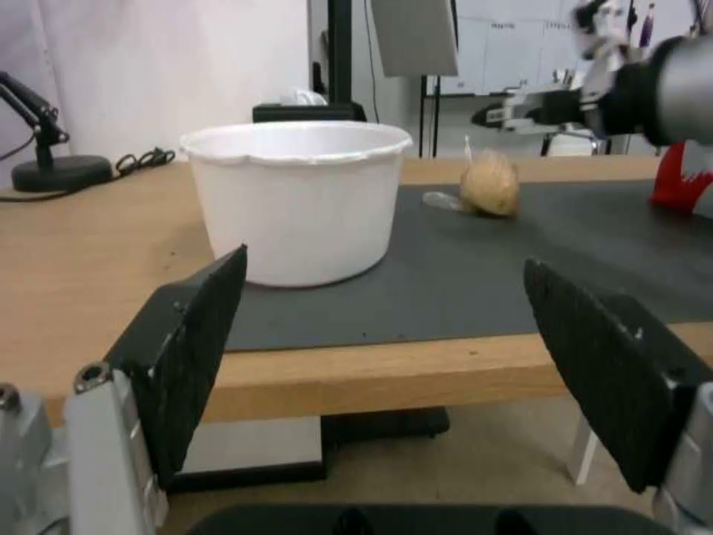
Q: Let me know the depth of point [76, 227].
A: roughly 45.9 cm
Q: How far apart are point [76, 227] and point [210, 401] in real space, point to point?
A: roughly 36.7 cm
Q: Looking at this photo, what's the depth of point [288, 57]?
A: roughly 79.1 cm
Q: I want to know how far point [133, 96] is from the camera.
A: roughly 78.0 cm
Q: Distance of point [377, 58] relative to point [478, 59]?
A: roughly 75.8 cm
